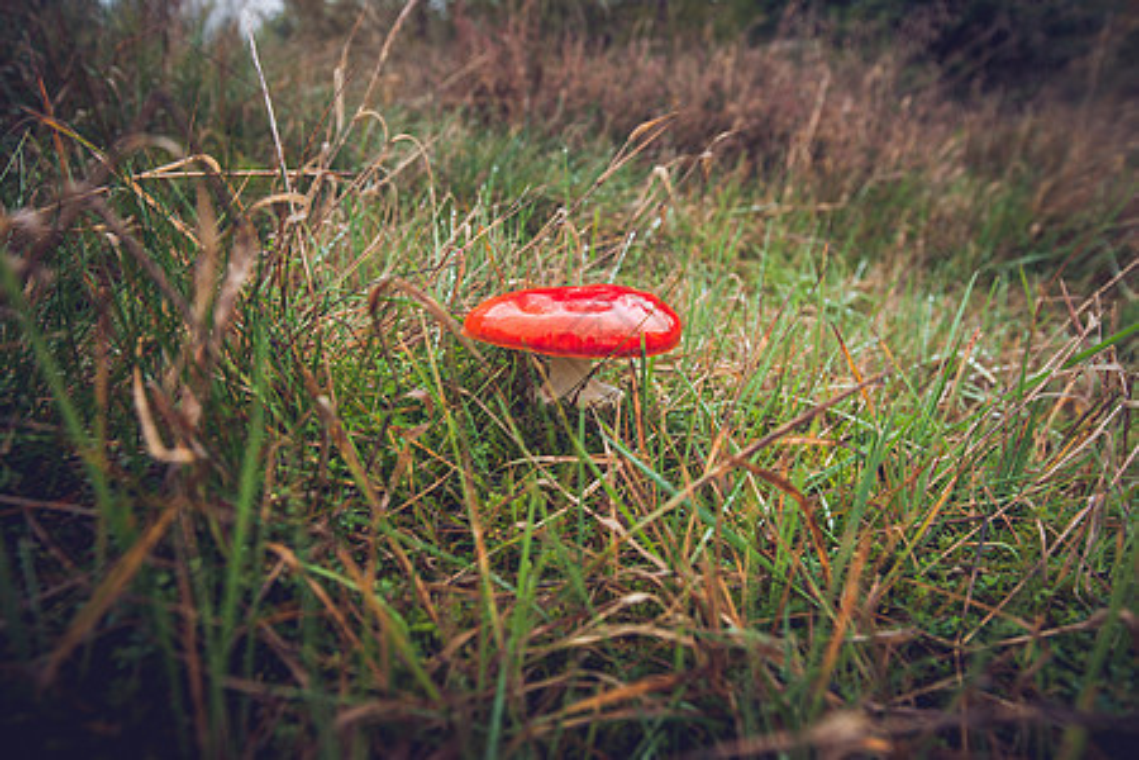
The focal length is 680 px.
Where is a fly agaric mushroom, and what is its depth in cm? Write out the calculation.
Location: (578, 333)
Edges: (464, 328), (679, 335)
Span in pixels = sqrt((679 - 464)^2 + (335 - 328)^2) = 215 px
Real span ≈ 11.2 cm
Depth = focal length * real span / span in pixels = 680 * 11.2 / 215 = 35.4 cm
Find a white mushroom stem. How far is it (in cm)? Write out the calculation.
Location: (575, 383)
Edges: (547, 373), (618, 399)
Span in pixels = sqrt((618 - 547)^2 + (399 - 373)^2) = 76 px
Real span ≈ 4.6 cm
Depth = focal length * real span / span in pixels = 680 * 4.6 / 76 = 41.2 cm
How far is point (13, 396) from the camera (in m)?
0.310
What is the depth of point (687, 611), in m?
0.303
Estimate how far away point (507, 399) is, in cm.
42.7
